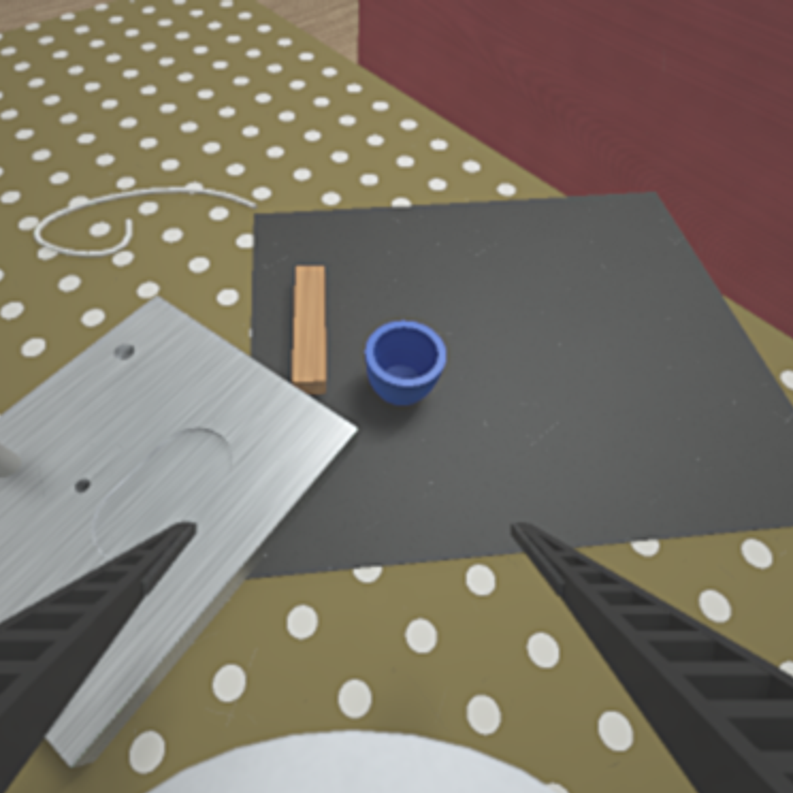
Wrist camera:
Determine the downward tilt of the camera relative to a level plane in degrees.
58
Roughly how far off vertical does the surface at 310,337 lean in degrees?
90
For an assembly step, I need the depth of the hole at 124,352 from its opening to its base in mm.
9
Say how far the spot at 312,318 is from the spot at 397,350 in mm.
62
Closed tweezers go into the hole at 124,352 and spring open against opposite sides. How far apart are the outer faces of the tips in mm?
13
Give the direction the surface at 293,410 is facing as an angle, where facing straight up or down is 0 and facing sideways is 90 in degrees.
0
